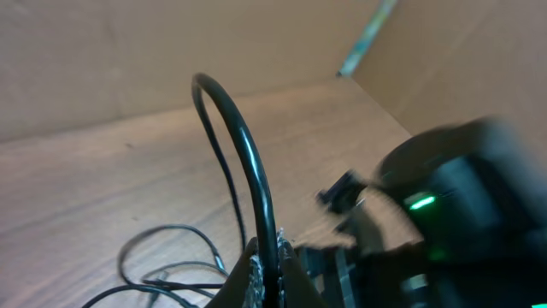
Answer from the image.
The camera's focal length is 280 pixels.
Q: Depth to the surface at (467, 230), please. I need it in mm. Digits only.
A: 145
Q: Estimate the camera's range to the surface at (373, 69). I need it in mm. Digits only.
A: 924
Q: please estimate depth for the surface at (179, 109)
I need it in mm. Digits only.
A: 627
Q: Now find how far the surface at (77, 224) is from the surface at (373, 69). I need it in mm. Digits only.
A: 896
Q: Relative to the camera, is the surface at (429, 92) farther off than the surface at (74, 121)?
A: Yes
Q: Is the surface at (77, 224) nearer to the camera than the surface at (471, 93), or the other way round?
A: surface at (77, 224)
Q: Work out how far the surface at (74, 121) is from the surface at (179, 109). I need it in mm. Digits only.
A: 200
